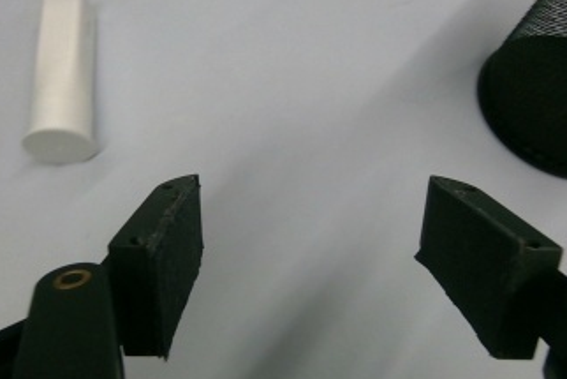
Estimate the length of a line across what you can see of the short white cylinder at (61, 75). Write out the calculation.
Real span ≈ 2.6 cm
Endpoints: (34, 75), (95, 75)
Span in pixels = 95 − 34 = 61 px
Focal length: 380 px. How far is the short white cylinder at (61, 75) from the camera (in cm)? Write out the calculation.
Depth = focal length × real span ÷ span in pixels = 380 × 2.6 ÷ 61 = 16.2 cm
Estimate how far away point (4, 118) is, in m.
0.18
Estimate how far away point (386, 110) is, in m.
0.19
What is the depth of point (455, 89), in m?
0.20
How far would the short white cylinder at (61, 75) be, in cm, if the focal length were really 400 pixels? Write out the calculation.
Depth = focal length × real span ÷ span in pixels = 400 × 2.6 ÷ 61 = 17.0 cm
